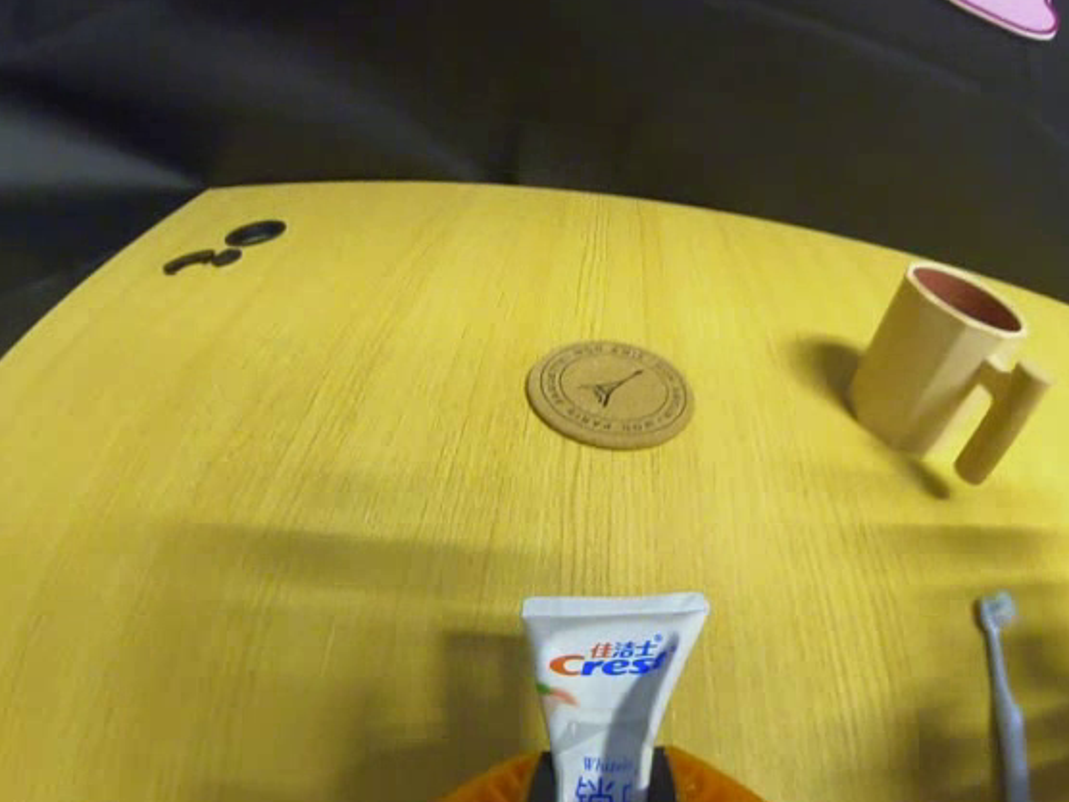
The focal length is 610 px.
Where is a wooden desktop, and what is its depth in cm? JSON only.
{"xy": [208, 554], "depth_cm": 21.9}
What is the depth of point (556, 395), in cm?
31.6
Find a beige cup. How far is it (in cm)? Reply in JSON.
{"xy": [935, 368], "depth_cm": 29.0}
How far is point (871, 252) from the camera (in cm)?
53.0
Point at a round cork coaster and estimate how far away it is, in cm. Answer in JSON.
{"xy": [610, 395], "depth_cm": 32.3}
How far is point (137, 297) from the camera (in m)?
0.335
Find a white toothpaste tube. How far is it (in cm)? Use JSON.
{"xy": [612, 679], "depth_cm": 14.5}
